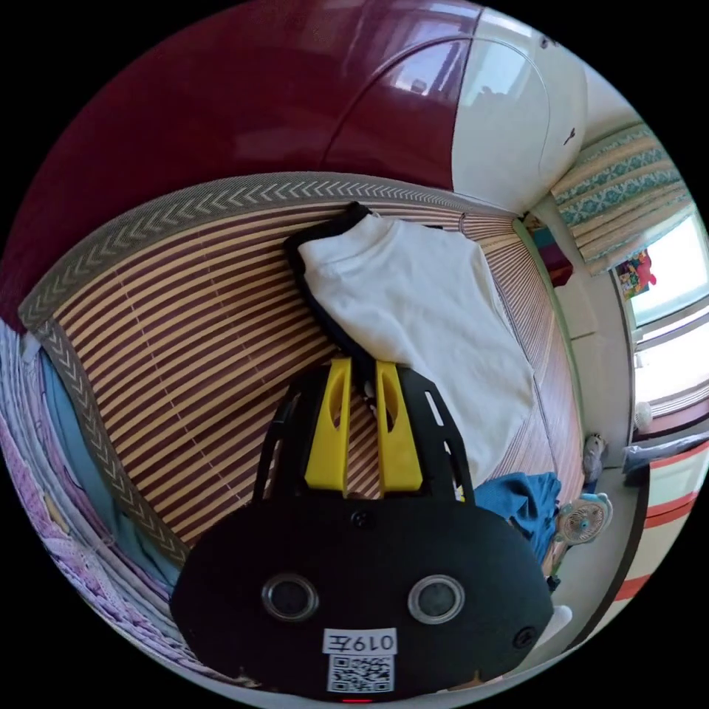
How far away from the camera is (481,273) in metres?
0.285

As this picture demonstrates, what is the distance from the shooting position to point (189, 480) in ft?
0.420

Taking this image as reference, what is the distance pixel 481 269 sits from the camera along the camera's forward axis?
28.5cm

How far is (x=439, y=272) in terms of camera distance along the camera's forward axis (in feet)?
0.820

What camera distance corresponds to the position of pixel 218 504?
0.139 metres

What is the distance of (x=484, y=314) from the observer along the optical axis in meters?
0.276

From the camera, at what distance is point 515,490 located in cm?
34.4
